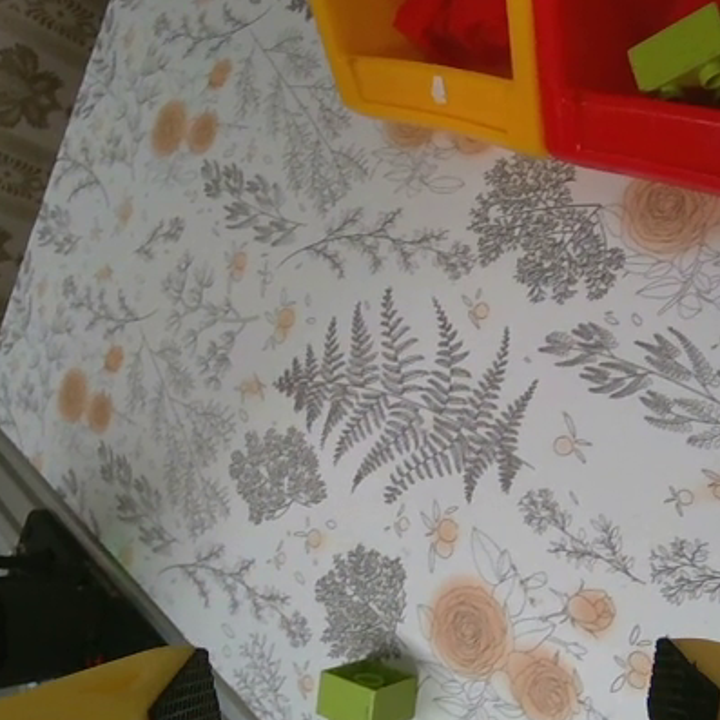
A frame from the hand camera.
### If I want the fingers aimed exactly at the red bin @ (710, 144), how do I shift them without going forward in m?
right 0.093 / up 0.052

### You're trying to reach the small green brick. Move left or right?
left

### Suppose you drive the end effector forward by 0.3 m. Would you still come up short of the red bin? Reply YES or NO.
NO

